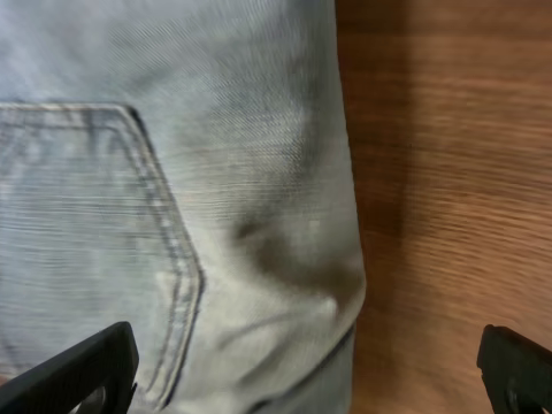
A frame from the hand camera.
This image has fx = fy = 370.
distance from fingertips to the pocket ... 105 mm
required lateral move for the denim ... left
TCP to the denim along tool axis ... 44 mm
